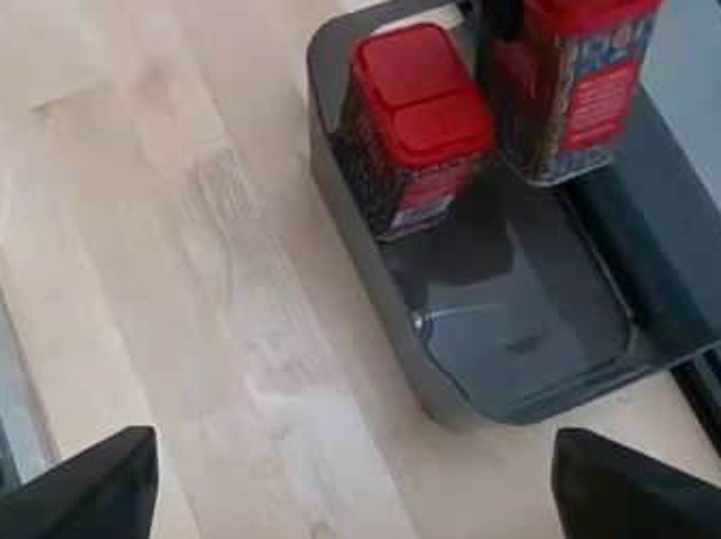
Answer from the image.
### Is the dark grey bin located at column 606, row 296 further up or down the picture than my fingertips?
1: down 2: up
2

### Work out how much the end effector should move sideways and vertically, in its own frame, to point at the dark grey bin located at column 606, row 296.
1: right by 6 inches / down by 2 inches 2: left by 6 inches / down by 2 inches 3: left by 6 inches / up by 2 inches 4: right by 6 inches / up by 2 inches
1

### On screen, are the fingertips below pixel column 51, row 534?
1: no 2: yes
1

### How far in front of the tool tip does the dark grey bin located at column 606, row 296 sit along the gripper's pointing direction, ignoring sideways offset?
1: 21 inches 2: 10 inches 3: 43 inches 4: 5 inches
2

